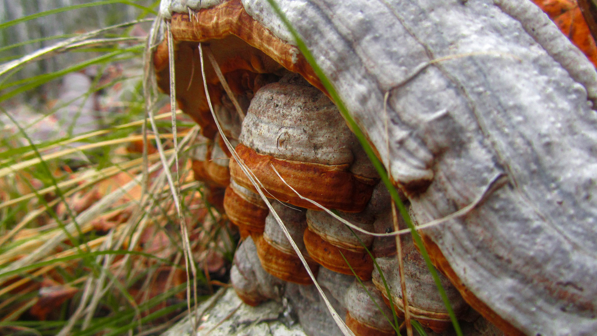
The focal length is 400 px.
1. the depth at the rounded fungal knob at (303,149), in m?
I'd say 0.173 m.
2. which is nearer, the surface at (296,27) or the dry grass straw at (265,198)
The surface at (296,27) is closer.
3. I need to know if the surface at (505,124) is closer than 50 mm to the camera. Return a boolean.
False
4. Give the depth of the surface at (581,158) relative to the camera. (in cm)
The depth is 12.8 cm.
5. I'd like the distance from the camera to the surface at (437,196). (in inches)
Estimated at 5.2 in.
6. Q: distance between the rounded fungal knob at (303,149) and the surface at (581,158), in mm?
Estimated: 100 mm.
